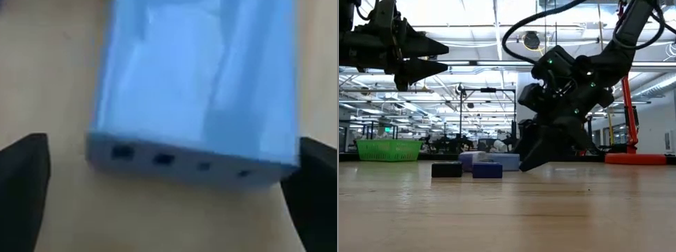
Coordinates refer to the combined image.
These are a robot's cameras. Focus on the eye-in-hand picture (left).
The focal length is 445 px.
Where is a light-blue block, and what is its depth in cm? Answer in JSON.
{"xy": [199, 59], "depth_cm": 9.4}
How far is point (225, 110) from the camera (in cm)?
9.0
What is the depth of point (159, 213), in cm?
10.7
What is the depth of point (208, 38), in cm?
9.6
